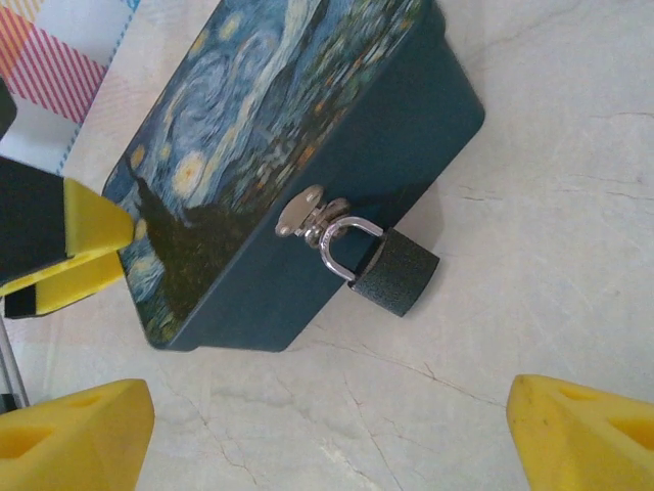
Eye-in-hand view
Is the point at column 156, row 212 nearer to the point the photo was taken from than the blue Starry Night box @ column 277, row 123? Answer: No.
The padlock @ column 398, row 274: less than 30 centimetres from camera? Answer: Yes.
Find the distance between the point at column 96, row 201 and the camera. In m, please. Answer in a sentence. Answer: From the lens, the point at column 96, row 201 is about 0.18 metres away.
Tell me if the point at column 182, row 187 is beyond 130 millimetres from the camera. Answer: Yes.
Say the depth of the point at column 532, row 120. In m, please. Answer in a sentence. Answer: The distance from the camera to the point at column 532, row 120 is 0.17 metres.
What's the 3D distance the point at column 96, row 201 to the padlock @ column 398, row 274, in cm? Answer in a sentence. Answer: A string stretched from the point at column 96, row 201 to the padlock @ column 398, row 274 would measure 14 centimetres.
